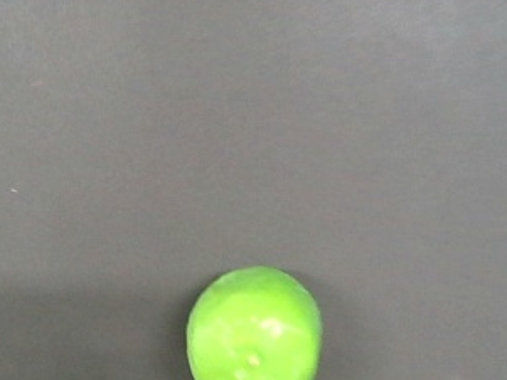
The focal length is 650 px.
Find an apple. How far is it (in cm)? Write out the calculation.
Location: (255, 338)
Edge pixels: (186, 340), (320, 340)
Span in the image = 320 - 186 = 134 px
Physical span ~ 7.1 cm
Distance = focal length * physical span / span in the image = 650 * 7.1 / 134 = 34.4 cm
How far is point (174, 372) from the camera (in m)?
0.406
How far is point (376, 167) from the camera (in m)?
0.378
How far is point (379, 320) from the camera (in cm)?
39.4
